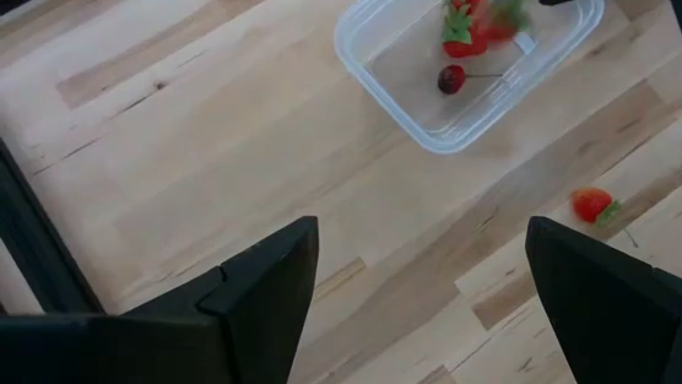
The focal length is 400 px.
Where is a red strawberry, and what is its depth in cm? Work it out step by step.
Position in the image: (595, 207)
Endpoints: (581, 218), (604, 192)
Size in pixels = √((604 − 581)² + (218 − 192)²) = 35 px
True size ≈ 2.6 cm
Distance = focal length × true size / size in pixels = 400 × 2.6 / 35 = 29.7 cm
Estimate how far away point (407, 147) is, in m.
0.311
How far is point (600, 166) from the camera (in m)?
0.320
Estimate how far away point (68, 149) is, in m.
0.293
